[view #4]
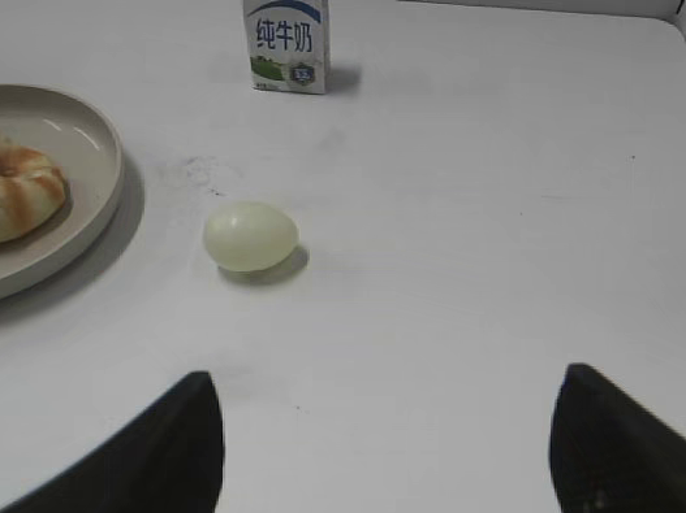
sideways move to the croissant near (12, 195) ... Left by 23.0 centimetres
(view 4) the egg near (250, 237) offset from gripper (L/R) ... Left by 7.7 centimetres
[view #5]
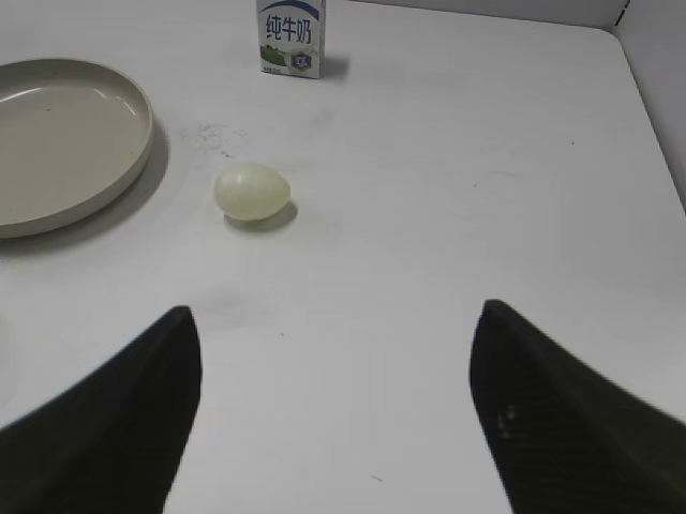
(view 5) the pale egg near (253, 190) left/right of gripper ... Left
